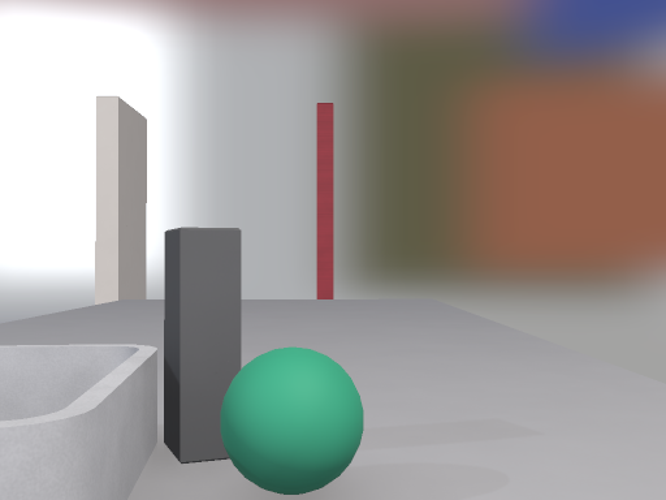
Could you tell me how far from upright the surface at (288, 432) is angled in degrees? 0 deg
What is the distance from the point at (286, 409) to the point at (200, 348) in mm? 67 millimetres
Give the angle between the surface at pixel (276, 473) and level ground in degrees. 58 deg
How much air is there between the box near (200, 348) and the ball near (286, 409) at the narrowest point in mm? 23 millimetres
